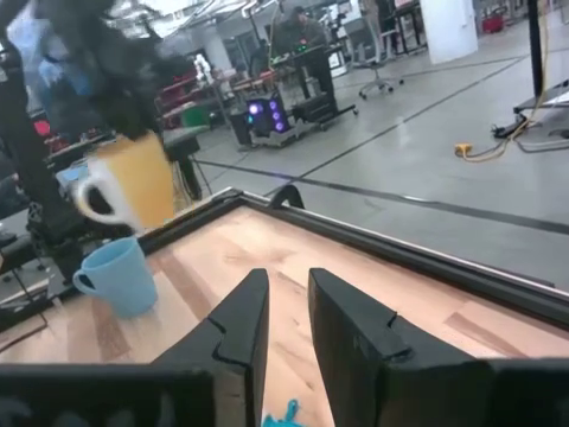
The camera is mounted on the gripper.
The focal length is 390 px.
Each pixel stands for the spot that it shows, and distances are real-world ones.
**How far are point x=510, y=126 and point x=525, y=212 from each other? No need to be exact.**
1.29m

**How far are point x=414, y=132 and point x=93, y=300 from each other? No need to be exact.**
3.47m

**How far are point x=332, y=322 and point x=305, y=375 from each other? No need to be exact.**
0.31m

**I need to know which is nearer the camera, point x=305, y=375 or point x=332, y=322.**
Point x=332, y=322

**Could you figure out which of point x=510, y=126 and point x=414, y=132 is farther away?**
Point x=414, y=132

